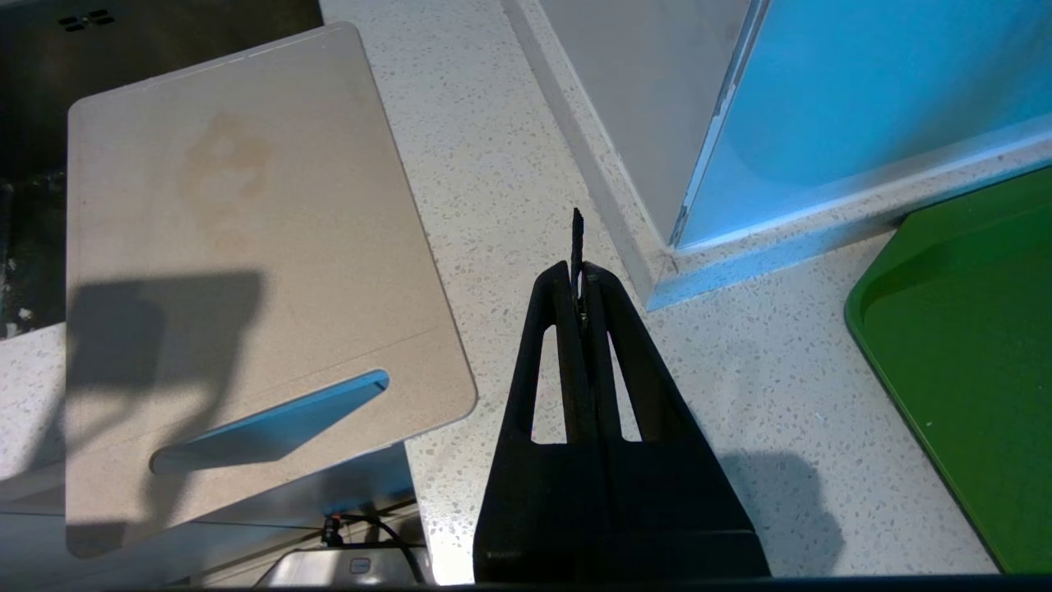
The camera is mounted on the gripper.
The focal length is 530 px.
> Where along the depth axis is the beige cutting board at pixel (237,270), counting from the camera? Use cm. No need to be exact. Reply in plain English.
Maybe 37 cm.
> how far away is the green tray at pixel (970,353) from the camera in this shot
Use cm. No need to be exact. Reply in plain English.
32 cm.
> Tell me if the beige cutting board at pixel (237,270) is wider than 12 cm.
yes
